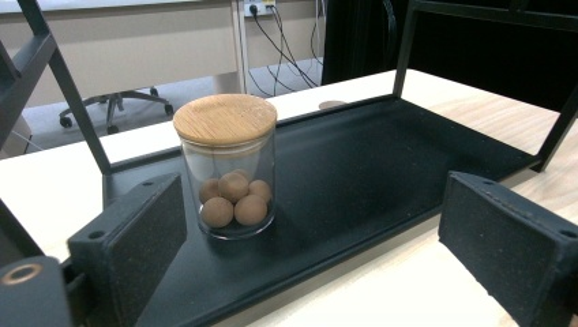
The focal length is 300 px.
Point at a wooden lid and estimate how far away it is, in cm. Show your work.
Location: (224, 119)
Edge pixels: (173, 119), (276, 119)
Apparent size = 276 - 173 = 103 px
Real size: about 6.5 cm
Depth = focal length * real size / apparent size = 300 * 6.5 / 103 = 18.9 cm
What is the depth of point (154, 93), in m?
2.200
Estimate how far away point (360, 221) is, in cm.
23.4
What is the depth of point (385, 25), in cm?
128.9
